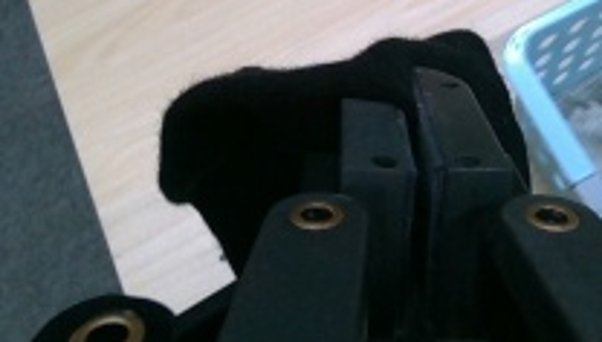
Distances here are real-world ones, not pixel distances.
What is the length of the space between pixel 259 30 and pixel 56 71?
0.126 metres

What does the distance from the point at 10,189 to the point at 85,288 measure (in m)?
0.234

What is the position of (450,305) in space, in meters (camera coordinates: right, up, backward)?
(0.021, -0.019, -0.088)

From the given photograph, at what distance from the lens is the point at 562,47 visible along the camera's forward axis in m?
0.270

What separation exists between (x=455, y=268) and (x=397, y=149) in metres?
0.019

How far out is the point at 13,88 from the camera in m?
1.189

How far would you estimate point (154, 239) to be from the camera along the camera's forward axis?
34.3 cm

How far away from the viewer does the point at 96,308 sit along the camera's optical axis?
0.226ft

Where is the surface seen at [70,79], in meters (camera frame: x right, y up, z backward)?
(-0.137, 0.055, -0.386)

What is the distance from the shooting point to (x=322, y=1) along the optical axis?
0.366m

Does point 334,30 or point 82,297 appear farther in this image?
point 82,297

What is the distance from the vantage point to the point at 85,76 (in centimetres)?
38.4

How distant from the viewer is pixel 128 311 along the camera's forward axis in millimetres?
68

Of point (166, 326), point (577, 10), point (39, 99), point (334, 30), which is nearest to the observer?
point (166, 326)

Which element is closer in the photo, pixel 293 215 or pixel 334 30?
pixel 293 215

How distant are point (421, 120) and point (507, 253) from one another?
32 millimetres

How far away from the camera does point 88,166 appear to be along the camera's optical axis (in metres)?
0.365
